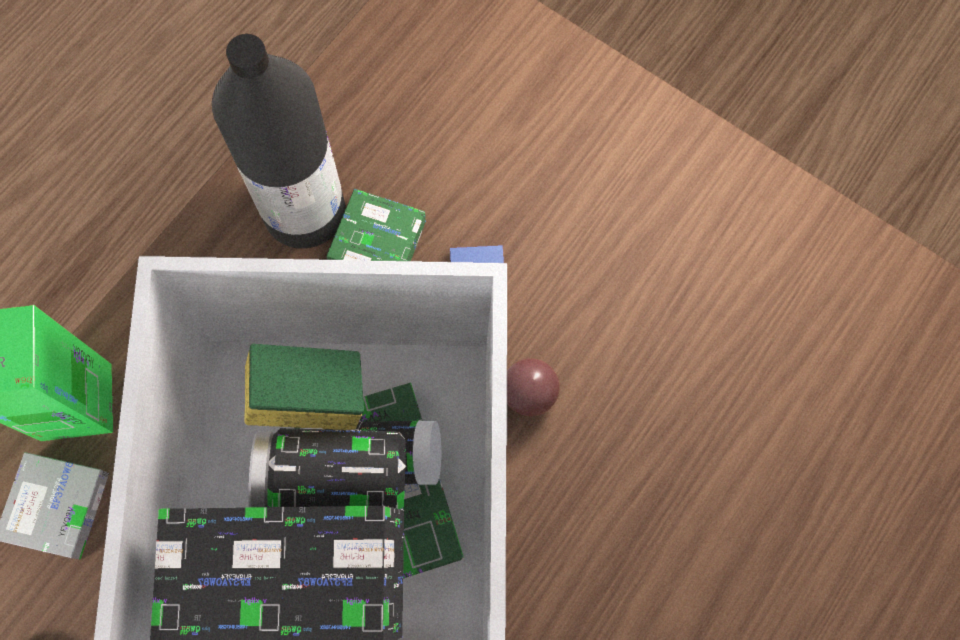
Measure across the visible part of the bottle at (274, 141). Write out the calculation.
True size: about 8.4 cm
Edge pixels: (235, 160), (322, 119)
Size in the image = sqrt((322 - 235)^2 + (160 - 119)^2) = 96 px
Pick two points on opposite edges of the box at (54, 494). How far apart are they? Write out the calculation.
True size: about 8.3 cm
Edge pixels: (37, 549), (65, 462)
Size in the image = sqrt((65 - 37)^2 + (549 - 462)^2) = 91 px
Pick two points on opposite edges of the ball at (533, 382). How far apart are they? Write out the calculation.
True size: about 5.4 cm
Edge pixels: (532, 415), (534, 359)
Size in the image = sqrt((534 - 532)^2 + (415 - 359)^2) = 56 px
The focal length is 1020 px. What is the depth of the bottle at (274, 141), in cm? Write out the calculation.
Depth = focal length * true size / size in the image = 1020 * 8.4 / 96 = 89.2 cm
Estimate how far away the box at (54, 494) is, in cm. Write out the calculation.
Depth = focal length * true size / size in the image = 1020 * 8.3 / 91 = 93.0 cm
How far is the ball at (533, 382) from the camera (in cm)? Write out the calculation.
Depth = focal length * true size / size in the image = 1020 * 5.4 / 56 = 98.4 cm
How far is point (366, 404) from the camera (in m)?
0.985
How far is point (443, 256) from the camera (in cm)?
106.7
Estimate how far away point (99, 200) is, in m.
1.868
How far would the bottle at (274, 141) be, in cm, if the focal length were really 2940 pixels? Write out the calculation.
Depth = focal length * true size / size in the image = 2940 * 8.4 / 96 = 257.2 cm
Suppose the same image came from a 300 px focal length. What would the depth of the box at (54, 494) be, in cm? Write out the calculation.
Depth = focal length * true size / size in the image = 300 * 8.3 / 91 = 27.4 cm
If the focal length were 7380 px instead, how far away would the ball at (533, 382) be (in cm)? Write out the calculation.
Depth = focal length * true size / size in the image = 7380 * 5.4 / 56 = 711.6 cm
